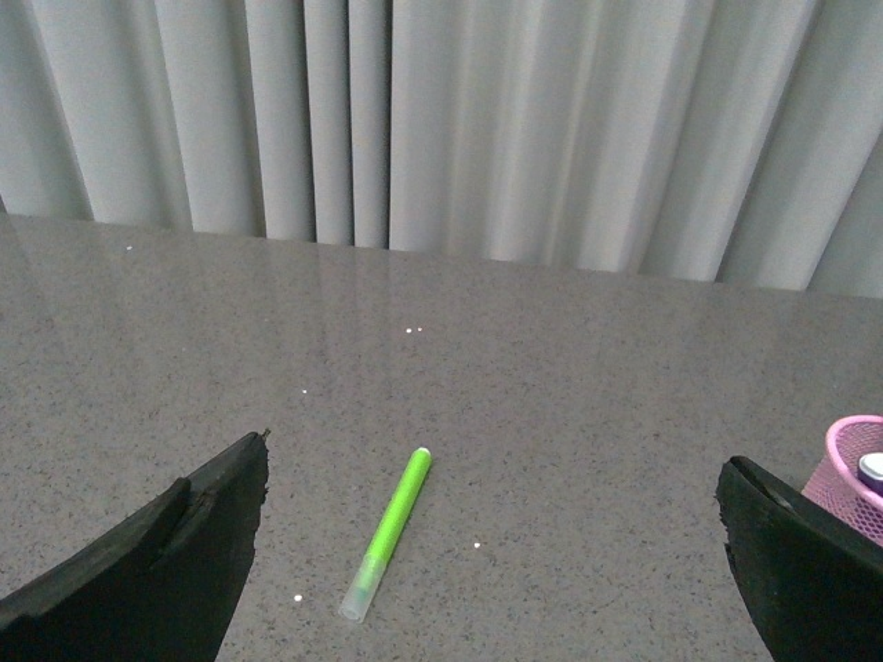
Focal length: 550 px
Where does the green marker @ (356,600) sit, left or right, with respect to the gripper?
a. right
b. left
b
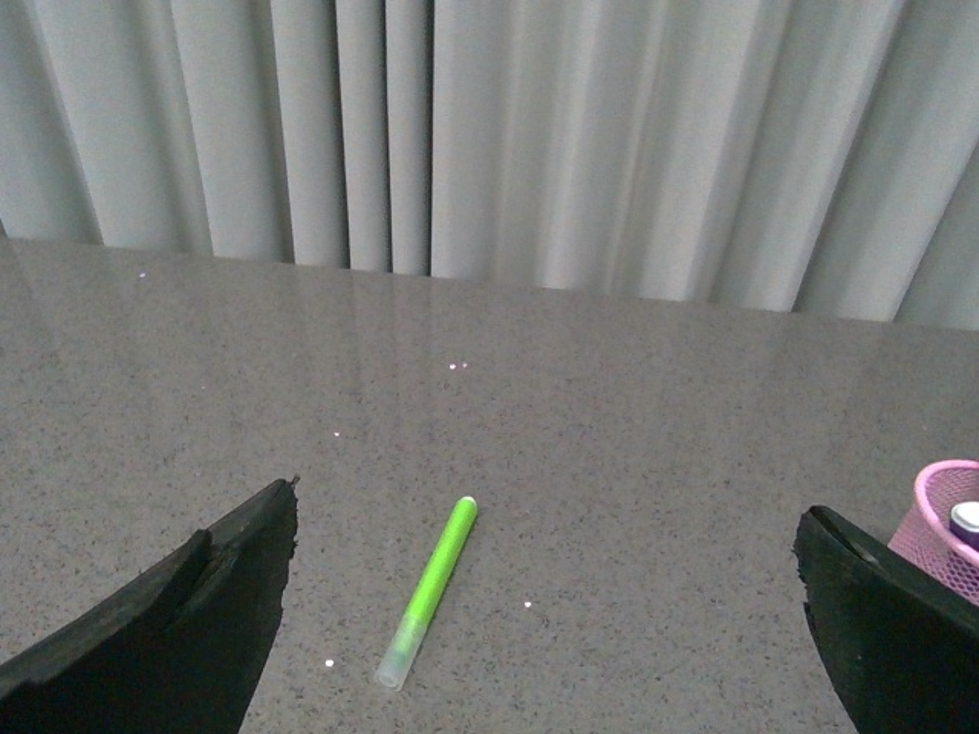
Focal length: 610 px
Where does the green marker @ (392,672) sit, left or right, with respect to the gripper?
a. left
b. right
a
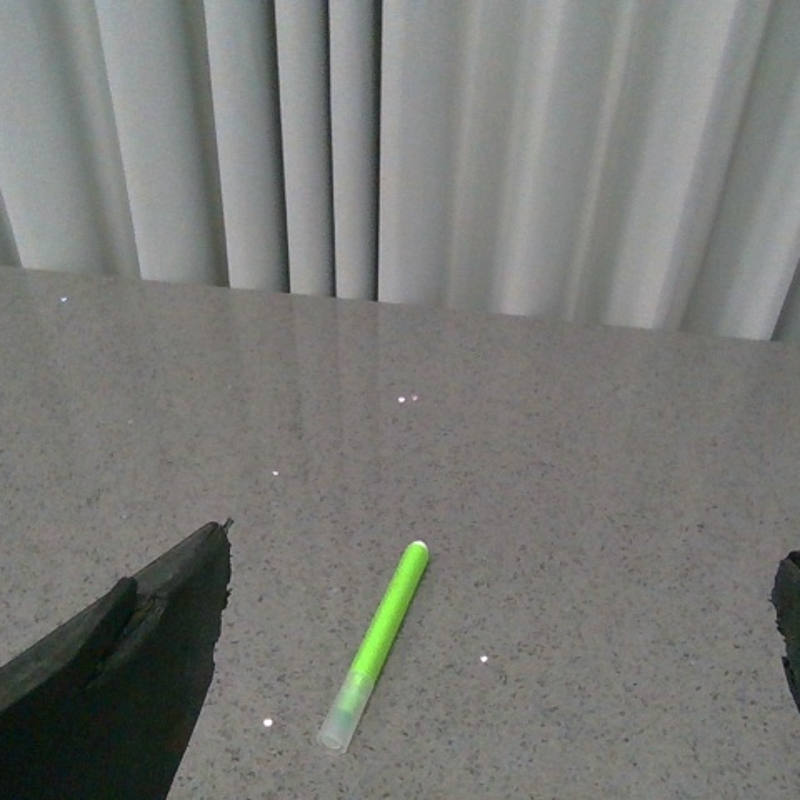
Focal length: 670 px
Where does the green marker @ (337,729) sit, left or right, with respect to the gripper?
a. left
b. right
a
